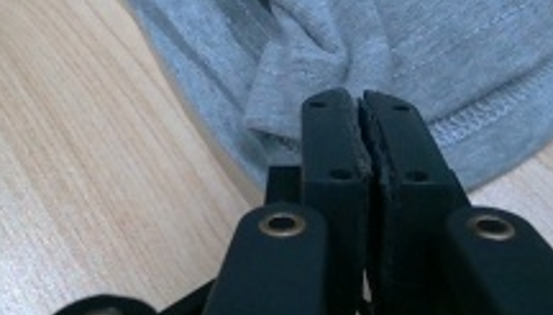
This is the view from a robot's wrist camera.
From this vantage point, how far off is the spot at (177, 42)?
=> 0.141 m
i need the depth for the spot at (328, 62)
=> 0.119 m
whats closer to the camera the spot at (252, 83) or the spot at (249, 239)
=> the spot at (249, 239)
